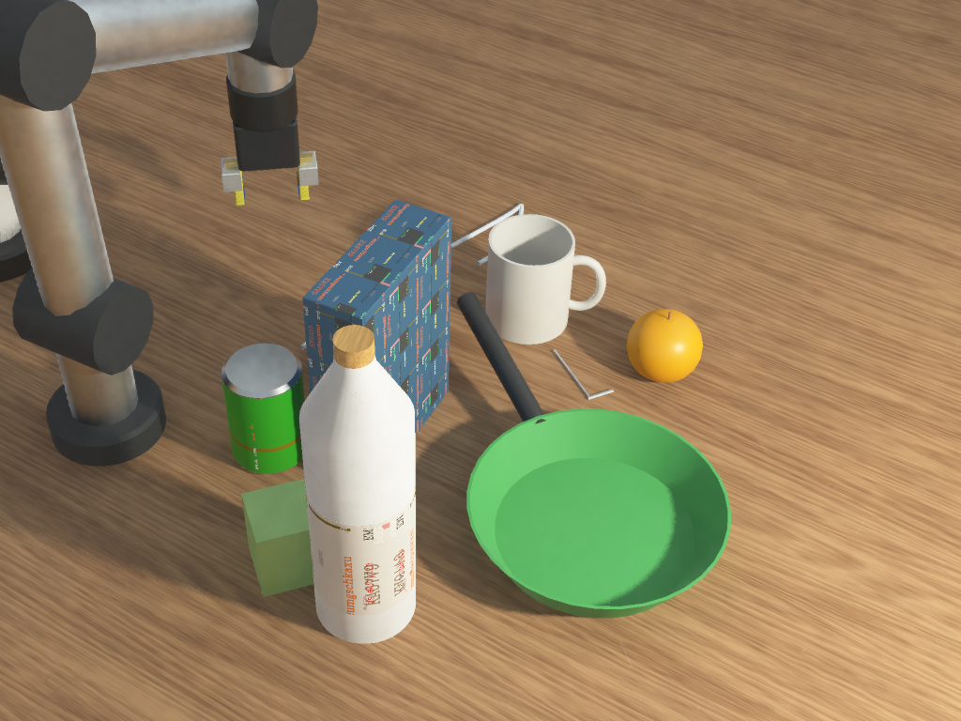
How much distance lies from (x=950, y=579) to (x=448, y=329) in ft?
1.716

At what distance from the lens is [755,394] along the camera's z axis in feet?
4.519

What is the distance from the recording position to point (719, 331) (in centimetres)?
144.9

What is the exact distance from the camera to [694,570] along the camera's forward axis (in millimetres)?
1181

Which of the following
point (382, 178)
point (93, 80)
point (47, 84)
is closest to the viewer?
point (47, 84)

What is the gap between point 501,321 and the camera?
4.646 feet

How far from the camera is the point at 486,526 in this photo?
3.977ft

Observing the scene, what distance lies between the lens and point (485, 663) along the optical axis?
1.125 meters

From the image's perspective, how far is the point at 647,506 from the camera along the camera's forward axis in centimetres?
125.4

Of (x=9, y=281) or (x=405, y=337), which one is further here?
(x=9, y=281)

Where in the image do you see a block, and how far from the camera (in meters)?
(279, 536), 1.124 meters

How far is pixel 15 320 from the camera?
1197 mm

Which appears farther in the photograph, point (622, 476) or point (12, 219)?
point (12, 219)

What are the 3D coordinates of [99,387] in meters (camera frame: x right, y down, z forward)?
(-0.355, 0.025, 1.235)

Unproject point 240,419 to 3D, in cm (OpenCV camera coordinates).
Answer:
(-22.2, 5.4, 122.6)

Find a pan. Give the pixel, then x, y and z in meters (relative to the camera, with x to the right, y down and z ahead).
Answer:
(591, 500), at (0.106, 0.133, 1.257)

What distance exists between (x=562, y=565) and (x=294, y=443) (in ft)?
0.917

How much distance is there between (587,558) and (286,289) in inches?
19.30

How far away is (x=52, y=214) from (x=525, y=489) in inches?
19.52
